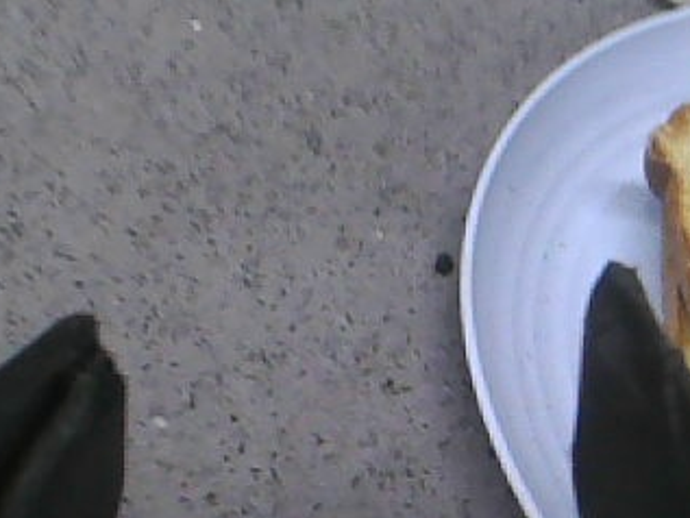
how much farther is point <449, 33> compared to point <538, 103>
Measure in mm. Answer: 57 millimetres
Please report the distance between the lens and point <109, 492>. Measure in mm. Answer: 110 millimetres
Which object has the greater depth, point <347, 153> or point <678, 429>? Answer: Point <347, 153>
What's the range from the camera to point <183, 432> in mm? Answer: 265 millimetres
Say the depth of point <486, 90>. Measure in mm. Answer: 330 millimetres
